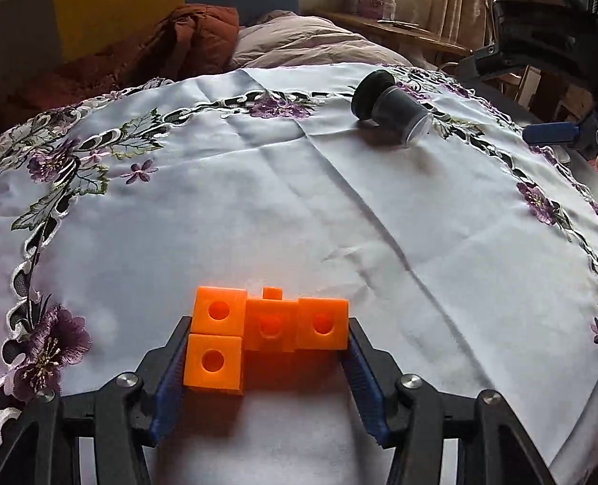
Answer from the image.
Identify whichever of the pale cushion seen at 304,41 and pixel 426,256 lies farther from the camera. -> Out of the pale cushion seen at 304,41 and pixel 426,256, the one further from the camera is the pale cushion seen at 304,41.
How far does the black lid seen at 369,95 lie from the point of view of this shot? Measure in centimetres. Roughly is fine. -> From where the picture was taken, the black lid seen at 369,95 is about 24 centimetres away.
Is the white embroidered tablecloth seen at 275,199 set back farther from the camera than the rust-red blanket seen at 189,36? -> Nope
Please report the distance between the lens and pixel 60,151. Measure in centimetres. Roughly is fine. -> The camera sees pixel 60,151 at a depth of 21 centimetres.
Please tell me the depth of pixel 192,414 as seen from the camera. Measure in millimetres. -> Relative to the camera, pixel 192,414 sits at a depth of 93 millimetres.
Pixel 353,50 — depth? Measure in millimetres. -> Measured from the camera, pixel 353,50 is 492 millimetres away.
